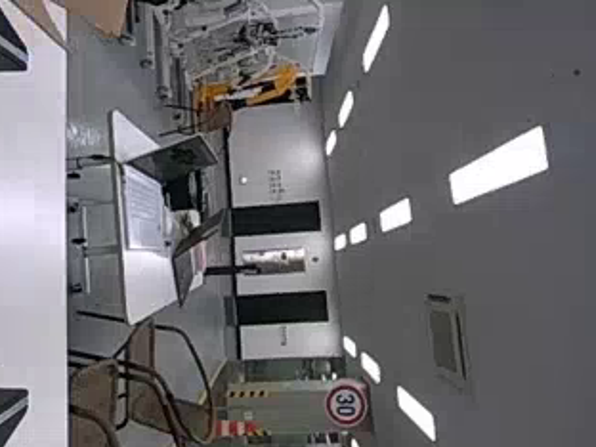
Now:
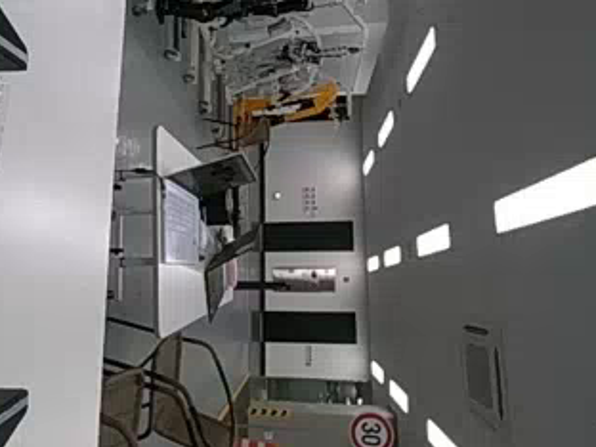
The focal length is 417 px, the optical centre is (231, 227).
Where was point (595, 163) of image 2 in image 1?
[538, 132]
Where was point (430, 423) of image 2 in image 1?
[400, 389]
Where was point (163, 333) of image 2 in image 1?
[132, 320]
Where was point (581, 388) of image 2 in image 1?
[533, 344]
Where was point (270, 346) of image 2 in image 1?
[245, 330]
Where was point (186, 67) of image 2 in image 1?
[142, 52]
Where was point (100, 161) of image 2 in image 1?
[50, 145]
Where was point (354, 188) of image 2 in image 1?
[318, 168]
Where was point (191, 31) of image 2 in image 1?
[145, 15]
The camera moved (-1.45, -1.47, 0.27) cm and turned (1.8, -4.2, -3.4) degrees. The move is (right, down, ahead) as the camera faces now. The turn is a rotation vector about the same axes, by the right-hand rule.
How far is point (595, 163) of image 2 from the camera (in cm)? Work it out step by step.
In image 1: (538, 132)
Lens distortion: small
With the camera's turn undone = (538, 132) rotated by (-1.8, 4.2, 3.4) degrees = (591, 161)
Shift in x = 591 − 595 = -4 px, too small to triangulate
Depth by eye ≈ 238.3 cm
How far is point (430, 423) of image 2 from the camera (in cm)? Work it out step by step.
In image 1: (400, 389)
Lens distortion: small
With the camera's turn undone = (400, 389) rotated by (-1.8, 4.2, 3.4) degrees = (428, 421)
Shift in x = 428 − 430 = -2 px, too small to triangulate
Depth by eye ≈ 480.9 cm
